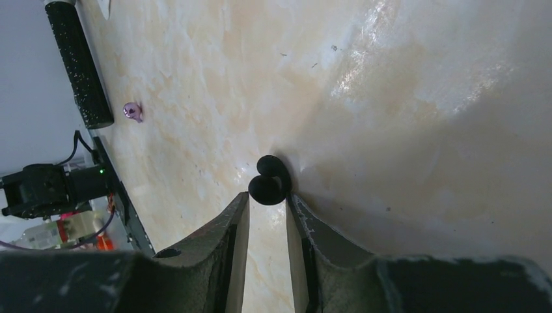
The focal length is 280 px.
### The distance from the gripper fingertips to the black earbud near (x=271, y=184) is what? Answer in centimeters.
0.8 cm

